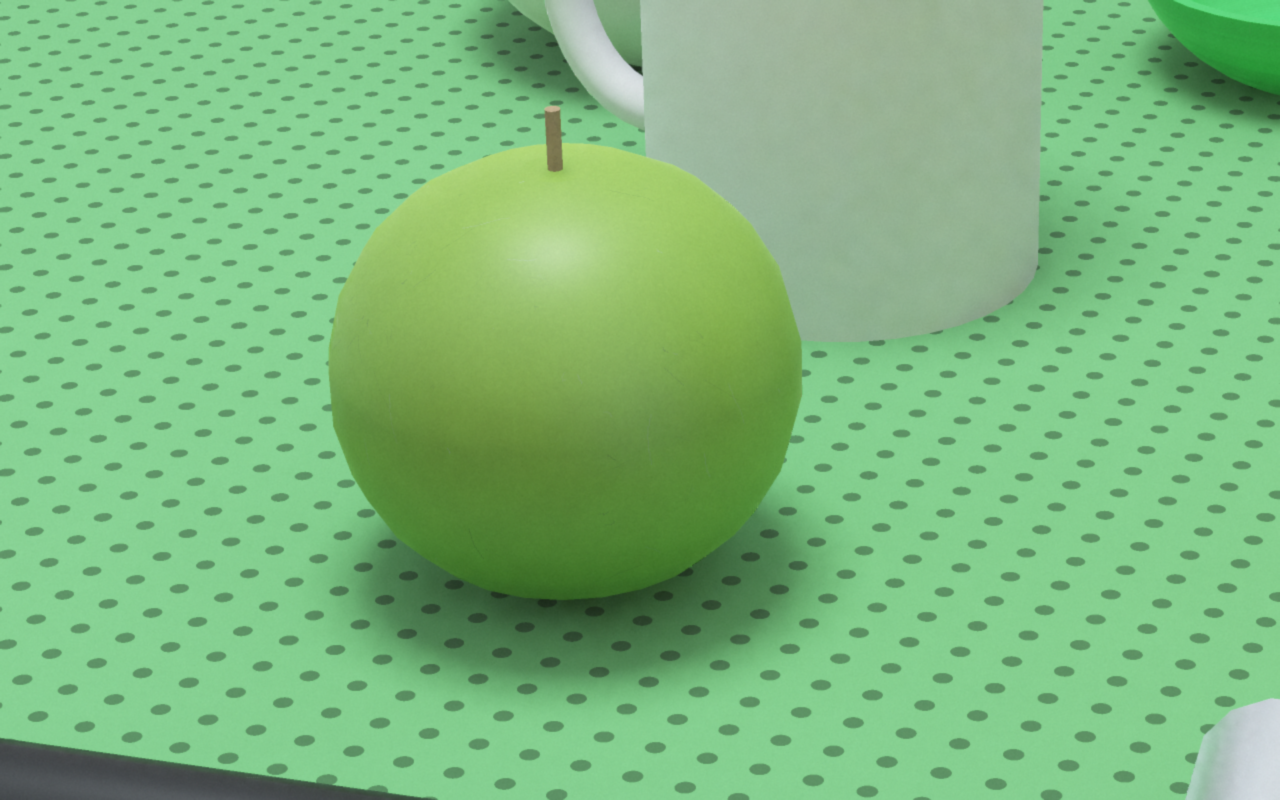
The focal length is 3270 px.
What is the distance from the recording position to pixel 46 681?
0.522m

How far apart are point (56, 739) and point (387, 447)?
0.224ft

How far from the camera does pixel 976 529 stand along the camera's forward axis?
55.6 cm

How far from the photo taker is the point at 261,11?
80.4cm

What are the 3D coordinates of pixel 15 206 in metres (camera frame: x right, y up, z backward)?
(-0.133, 0.041, -0.698)

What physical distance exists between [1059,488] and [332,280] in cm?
16.7

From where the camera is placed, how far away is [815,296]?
62.0 centimetres

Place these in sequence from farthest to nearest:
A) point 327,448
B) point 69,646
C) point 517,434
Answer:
point 327,448, point 69,646, point 517,434

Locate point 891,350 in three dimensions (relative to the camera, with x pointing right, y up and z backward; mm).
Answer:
(48, 9, -620)

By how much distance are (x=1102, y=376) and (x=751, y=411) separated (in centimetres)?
11.7

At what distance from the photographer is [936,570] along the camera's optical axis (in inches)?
21.41

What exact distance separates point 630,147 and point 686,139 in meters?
0.095

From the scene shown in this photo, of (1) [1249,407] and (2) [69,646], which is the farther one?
(1) [1249,407]

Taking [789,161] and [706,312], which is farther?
[789,161]

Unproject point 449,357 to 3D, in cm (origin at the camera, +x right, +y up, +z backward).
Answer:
(-2.9, 0.7, -50.1)

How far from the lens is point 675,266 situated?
0.505 metres

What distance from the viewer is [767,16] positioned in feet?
1.962

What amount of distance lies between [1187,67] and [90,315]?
0.262m

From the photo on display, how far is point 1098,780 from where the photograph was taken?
19.12 inches

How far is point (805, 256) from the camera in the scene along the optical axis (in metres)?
0.617

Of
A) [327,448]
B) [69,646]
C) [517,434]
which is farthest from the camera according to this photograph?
[327,448]

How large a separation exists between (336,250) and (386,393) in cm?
16.8

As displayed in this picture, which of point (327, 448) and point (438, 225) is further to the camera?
point (327, 448)
